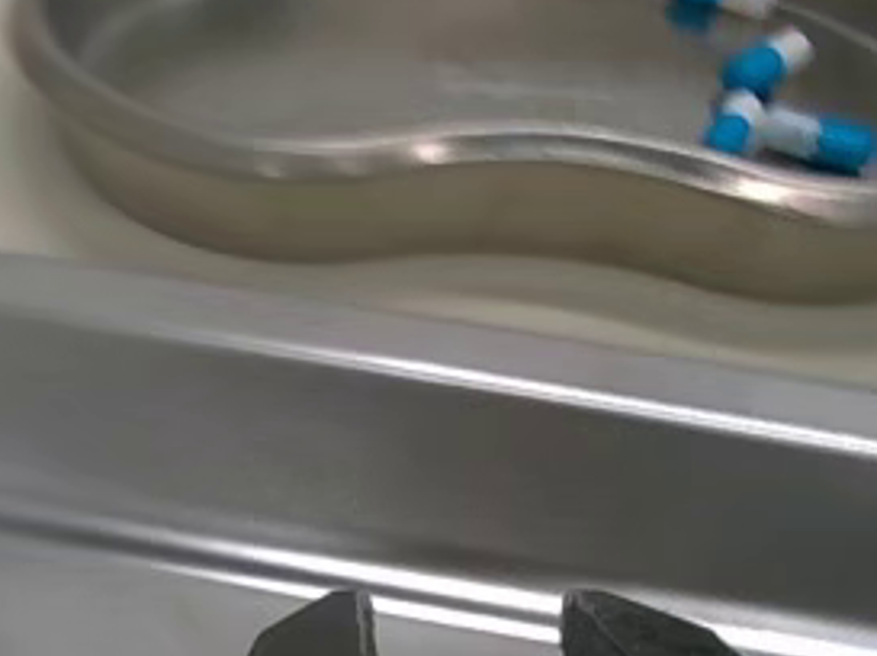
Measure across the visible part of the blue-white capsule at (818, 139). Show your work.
Physical size ≈ 2.1 cm
Opposite edges: (755, 123), (874, 153)
Size in the image = √((874 - 755)² + (153 - 123)²) = 123 px
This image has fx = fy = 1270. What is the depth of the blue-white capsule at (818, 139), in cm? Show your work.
Distance = focal length × physical size / size in the image = 1270 × 2.1 / 123 = 21.7 cm
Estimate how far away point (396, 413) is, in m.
0.153
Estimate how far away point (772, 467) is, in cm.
15.0
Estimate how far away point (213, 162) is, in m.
0.182
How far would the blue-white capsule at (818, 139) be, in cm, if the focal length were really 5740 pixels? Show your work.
Distance = focal length × physical size / size in the image = 5740 × 2.1 / 123 = 98.0 cm
